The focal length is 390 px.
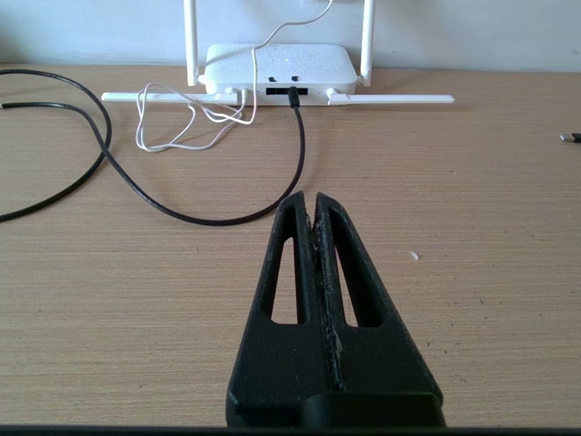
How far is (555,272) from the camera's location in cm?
35.7

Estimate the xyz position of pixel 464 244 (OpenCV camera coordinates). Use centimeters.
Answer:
(16.4, 2.5, 37.7)

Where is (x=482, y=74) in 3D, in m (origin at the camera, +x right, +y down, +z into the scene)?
(0.288, -0.217, 0.602)

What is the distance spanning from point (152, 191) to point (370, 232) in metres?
0.23

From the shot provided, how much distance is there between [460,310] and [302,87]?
0.32 metres

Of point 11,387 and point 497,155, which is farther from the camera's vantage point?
point 497,155

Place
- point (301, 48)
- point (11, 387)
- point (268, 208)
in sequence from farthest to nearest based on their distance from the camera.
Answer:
point (301, 48), point (268, 208), point (11, 387)

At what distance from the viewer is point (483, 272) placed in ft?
1.17

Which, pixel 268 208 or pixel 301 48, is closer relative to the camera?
pixel 268 208

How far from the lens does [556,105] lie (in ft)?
1.81

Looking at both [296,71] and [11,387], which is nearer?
[11,387]

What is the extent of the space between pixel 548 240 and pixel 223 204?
0.32 meters

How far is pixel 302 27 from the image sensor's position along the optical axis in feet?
1.85

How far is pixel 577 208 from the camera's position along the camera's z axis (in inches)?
16.34

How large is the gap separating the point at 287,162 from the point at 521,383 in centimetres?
30.0

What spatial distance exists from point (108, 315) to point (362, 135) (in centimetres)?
34.7

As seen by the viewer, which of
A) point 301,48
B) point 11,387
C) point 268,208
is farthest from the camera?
point 301,48

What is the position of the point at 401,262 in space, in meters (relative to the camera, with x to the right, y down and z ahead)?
(0.100, 0.040, 0.360)

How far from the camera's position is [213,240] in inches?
14.52

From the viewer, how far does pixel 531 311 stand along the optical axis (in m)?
0.33

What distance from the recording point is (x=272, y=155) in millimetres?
458

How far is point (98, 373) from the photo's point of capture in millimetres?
282

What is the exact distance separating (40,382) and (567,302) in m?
0.42
